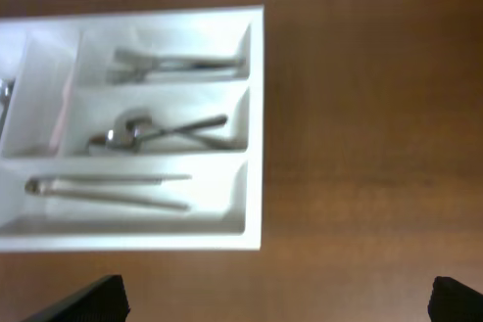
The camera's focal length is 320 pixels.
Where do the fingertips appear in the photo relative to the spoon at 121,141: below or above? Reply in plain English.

In the photo, the fingertips are below the spoon at 121,141.

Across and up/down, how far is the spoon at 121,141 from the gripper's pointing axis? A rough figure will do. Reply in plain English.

It's 215 millimetres left and 70 millimetres down in the gripper's frame.

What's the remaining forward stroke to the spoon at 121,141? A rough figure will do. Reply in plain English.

Still 348 millimetres.

